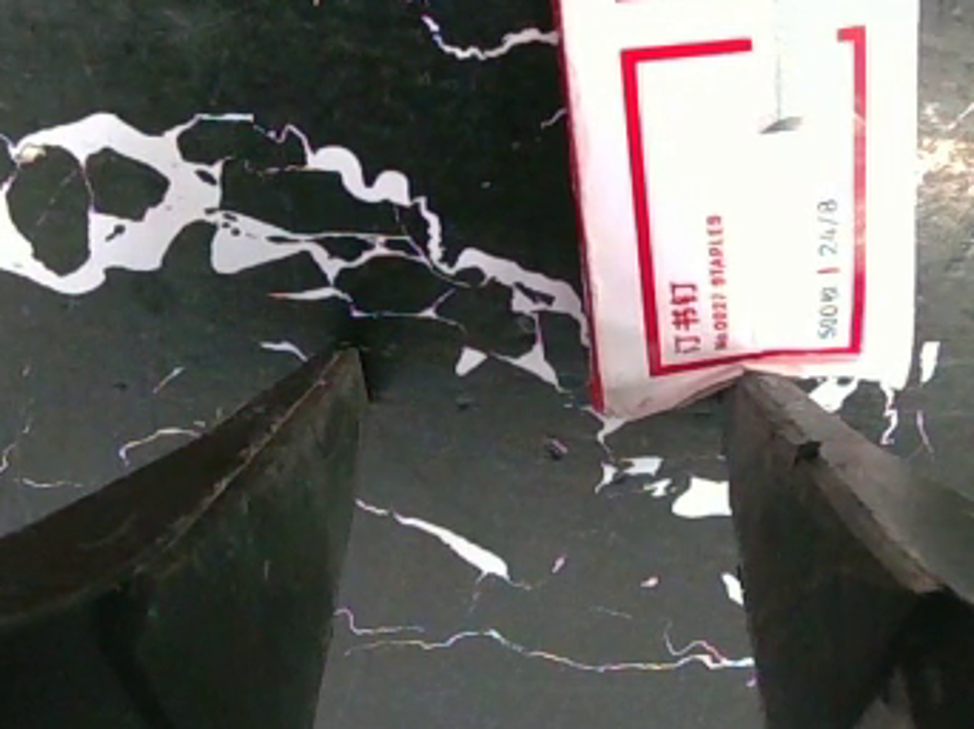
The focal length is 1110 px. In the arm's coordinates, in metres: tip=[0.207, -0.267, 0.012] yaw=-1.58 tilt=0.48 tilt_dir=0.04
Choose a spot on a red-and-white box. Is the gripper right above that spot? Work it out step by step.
Red-and-white box: at (750, 143)
Where the gripper would land: (537, 370)
Error right in the picture ≈ 0.024 m
Error up in the picture ≈ 0.037 m
Picture right, in the arm's axes = (cos(yaw), sin(yaw)) = (cos(-1.58), sin(-1.58)) = (-0.009, -1.000)
Picture up, in the arm's axes = (-sin(yaw), cos(yaw)) = (1.000, -0.009)
Move = error right · picture right + error up · picture up = 0.024 · (-0.009, -1.000) + 0.037 · (1.000, -0.009) = (0.037, -0.024) m
New position = tip + move = (0.207, -0.267) + (0.037, -0.024) = (0.244, -0.291) m
Distance to move = √(0.037² + (-0.024)²) = 0.044 m
Lined up (within 0.02 m)? 0.044 ≥ 0.02, so no
